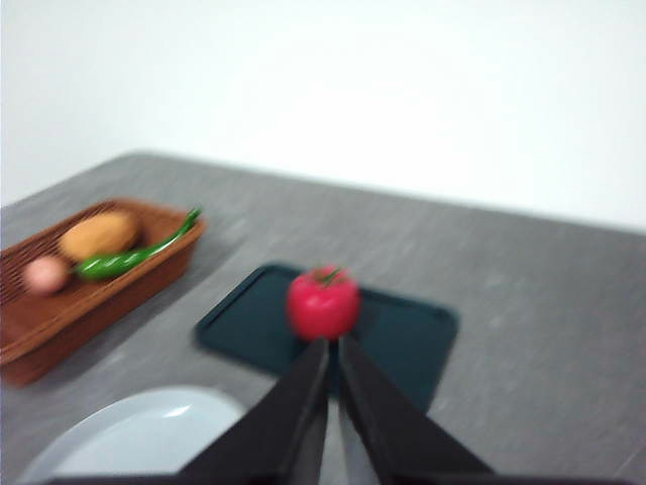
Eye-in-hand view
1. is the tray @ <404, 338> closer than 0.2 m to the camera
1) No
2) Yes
1
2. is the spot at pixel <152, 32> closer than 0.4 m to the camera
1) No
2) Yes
1
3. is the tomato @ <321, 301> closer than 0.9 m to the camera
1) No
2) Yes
2
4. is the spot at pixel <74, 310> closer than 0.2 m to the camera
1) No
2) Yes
1
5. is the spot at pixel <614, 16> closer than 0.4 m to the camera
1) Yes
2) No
2
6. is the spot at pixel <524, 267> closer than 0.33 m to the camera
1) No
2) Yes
1
